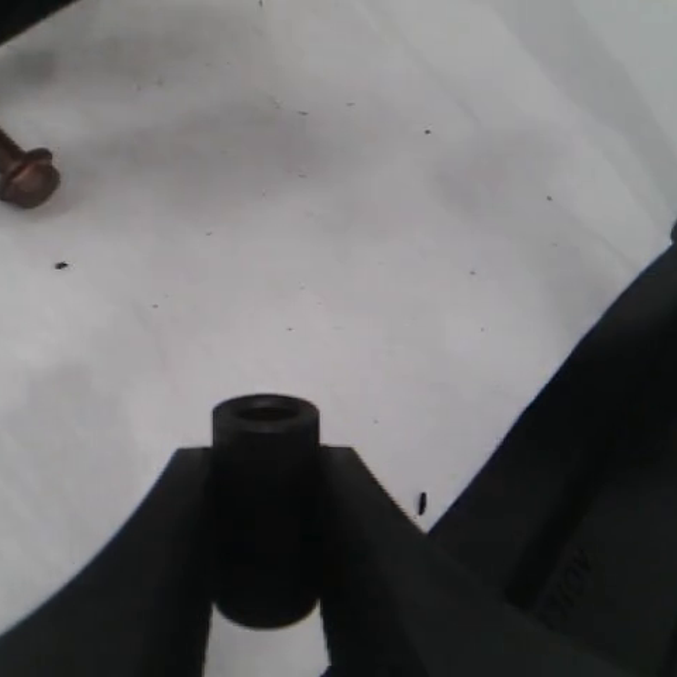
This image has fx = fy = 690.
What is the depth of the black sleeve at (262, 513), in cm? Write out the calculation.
True size ≈ 3.6 cm
Edge pixels: (261, 629), (265, 395)
Size in the image = √((265 − 261)² + (629 − 395)²) = 234 px
Distance = focal length × true size / size in the image = 690 × 3.6 / 234 = 10.6 cm
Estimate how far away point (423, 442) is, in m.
0.25
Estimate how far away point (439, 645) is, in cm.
6.4
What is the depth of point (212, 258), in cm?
23.9
